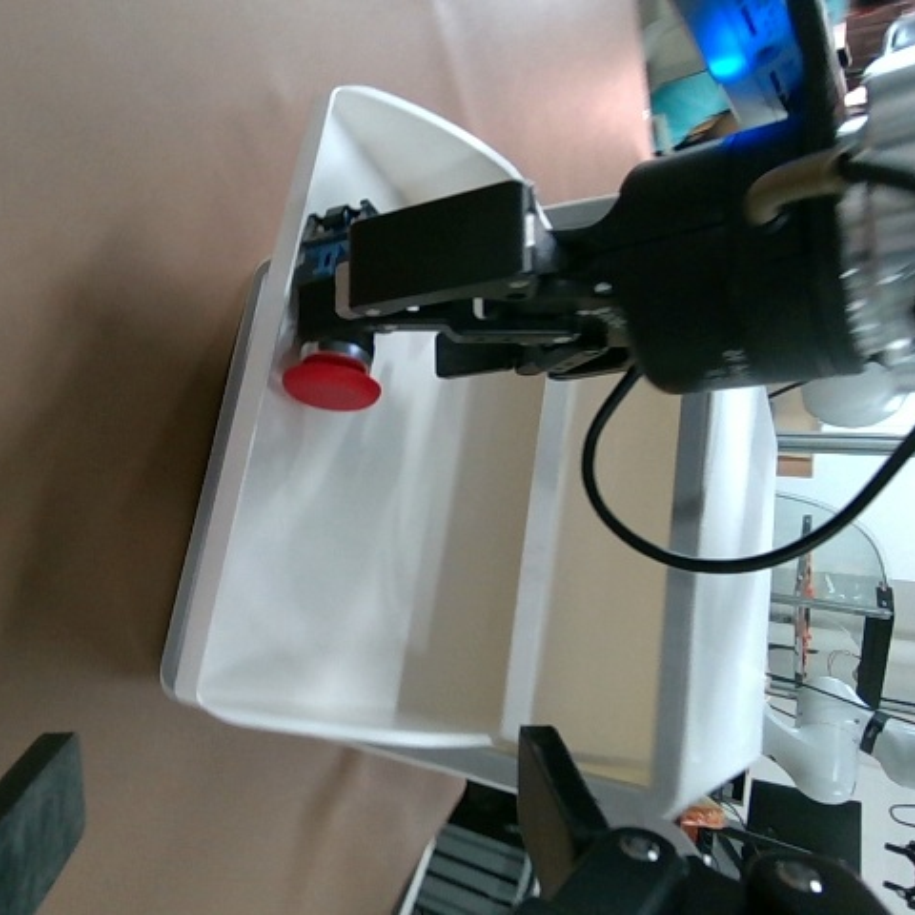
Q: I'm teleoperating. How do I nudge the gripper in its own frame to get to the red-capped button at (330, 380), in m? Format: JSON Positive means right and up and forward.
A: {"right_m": 0.002, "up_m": 0.085, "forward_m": 0.139}
